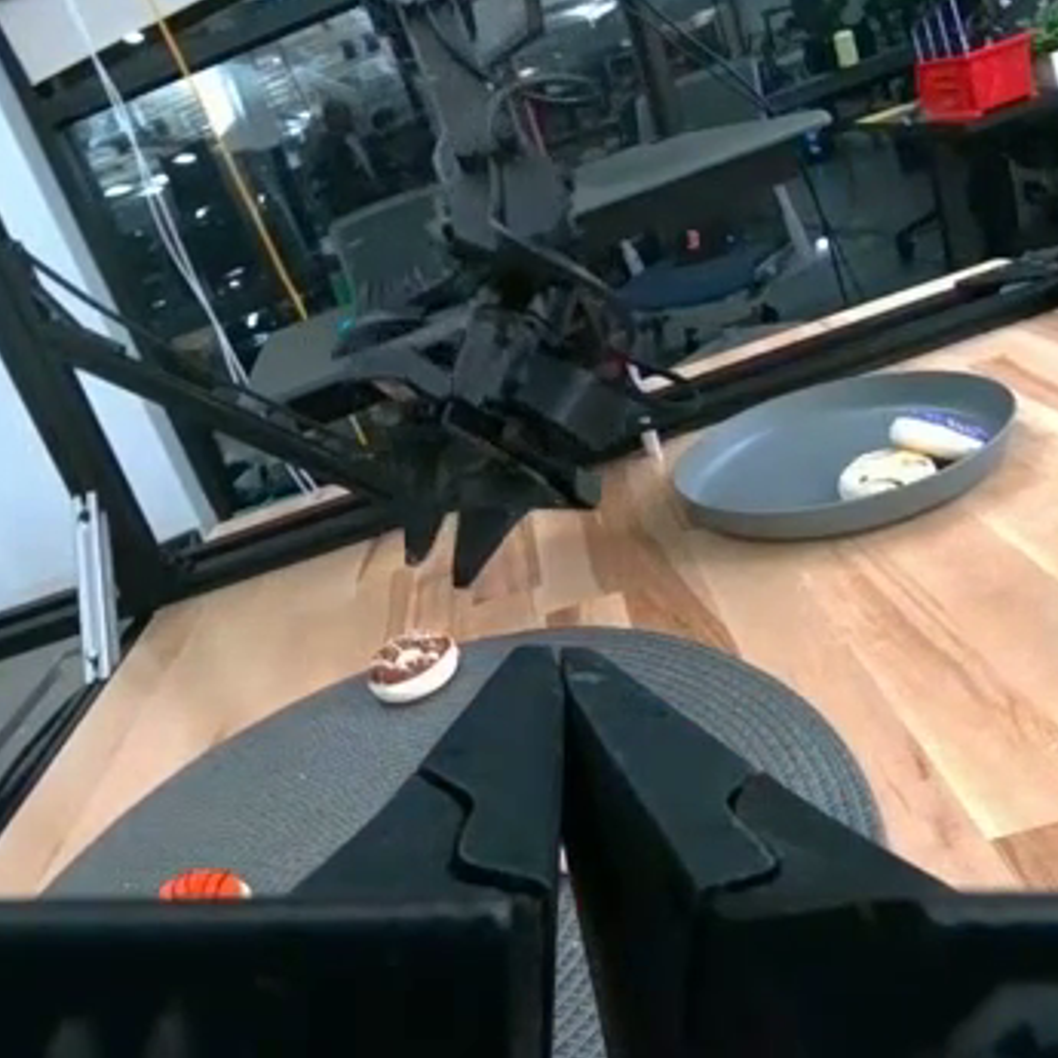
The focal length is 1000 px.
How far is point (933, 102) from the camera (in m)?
2.29
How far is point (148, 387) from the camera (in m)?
0.76
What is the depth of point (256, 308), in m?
3.86
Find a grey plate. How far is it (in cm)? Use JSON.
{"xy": [755, 476], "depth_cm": 60.8}
